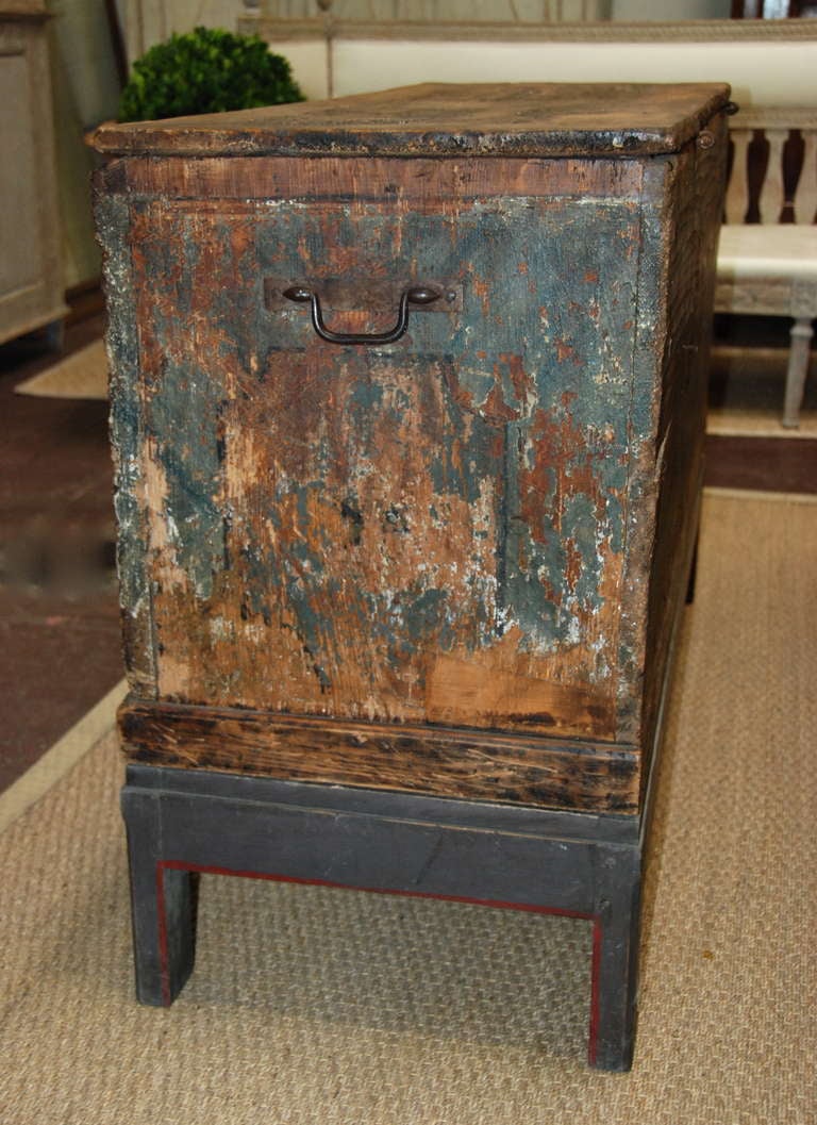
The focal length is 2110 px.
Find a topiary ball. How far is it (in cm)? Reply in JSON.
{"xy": [206, 77], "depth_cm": 413.9}
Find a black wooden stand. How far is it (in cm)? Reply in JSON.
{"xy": [383, 864], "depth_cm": 221.6}
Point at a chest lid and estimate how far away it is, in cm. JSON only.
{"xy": [440, 122], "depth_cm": 206.6}
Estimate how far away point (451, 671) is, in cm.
215.7
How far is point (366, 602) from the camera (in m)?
2.151
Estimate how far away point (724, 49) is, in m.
4.708
